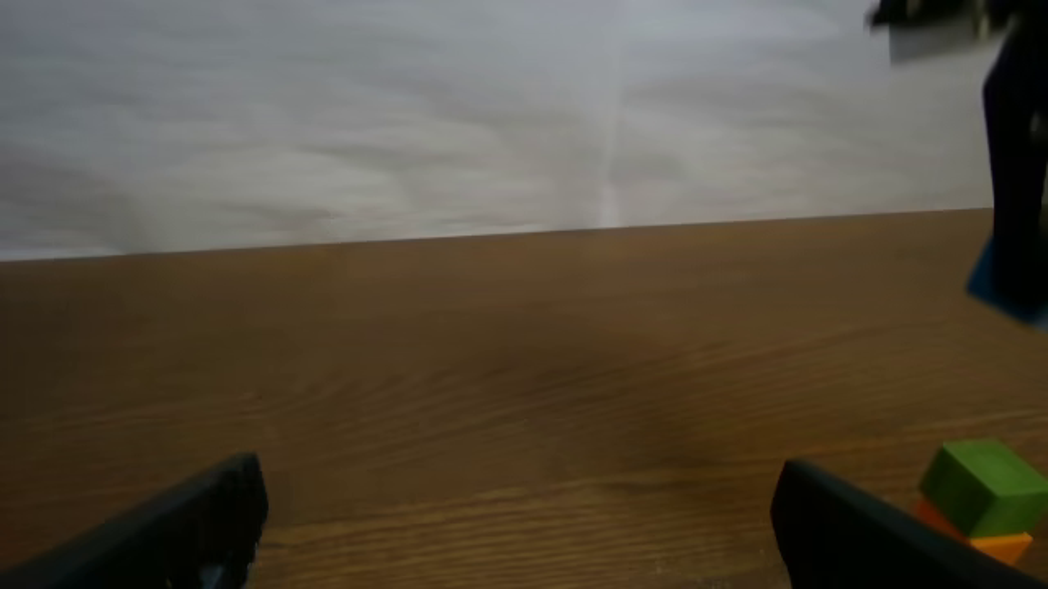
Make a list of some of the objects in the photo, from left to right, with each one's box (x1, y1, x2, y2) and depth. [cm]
1. orange block: [914, 497, 1033, 564]; 21.3 cm
2. green cube: [920, 438, 1048, 538]; 21.0 cm

